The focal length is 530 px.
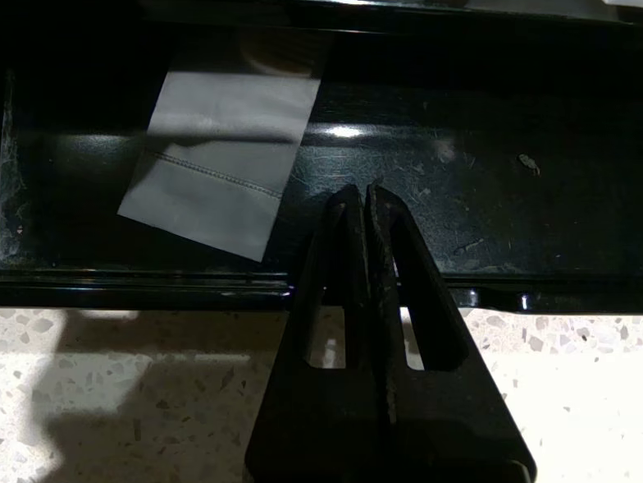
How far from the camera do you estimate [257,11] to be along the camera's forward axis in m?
0.099

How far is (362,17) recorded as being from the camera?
0.101 m

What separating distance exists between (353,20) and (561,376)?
0.428 feet

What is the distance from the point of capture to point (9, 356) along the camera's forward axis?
0.149 m

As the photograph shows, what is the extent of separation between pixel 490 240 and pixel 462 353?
0.081 metres

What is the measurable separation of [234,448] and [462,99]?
0.396ft

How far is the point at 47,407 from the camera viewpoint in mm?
149

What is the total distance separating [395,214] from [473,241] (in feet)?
0.148

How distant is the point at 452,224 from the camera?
0.157 m

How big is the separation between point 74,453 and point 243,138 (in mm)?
100

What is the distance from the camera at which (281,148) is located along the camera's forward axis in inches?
5.87

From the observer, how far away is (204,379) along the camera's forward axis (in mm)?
155

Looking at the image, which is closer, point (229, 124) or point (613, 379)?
point (229, 124)

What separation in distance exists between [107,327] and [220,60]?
0.267 ft

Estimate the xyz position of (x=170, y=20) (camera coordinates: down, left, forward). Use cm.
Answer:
(-4.4, 3.0, 10.4)

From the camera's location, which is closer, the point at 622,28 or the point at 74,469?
the point at 622,28

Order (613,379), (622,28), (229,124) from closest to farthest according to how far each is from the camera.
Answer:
(622,28)
(229,124)
(613,379)

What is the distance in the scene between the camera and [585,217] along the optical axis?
0.160 metres

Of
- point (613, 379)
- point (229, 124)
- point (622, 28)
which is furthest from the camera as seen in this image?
point (613, 379)

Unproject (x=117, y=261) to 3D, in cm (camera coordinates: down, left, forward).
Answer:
(0.6, 5.7, 14.9)

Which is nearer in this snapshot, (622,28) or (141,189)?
(622,28)

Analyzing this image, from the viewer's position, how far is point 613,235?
0.528 feet

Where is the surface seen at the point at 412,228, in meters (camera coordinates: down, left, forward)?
(-0.003, -0.020, 0.117)
